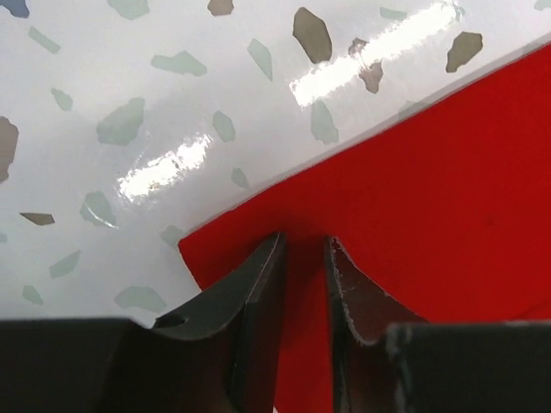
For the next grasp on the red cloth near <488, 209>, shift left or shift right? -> right
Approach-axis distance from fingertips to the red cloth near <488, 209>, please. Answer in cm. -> 1.6
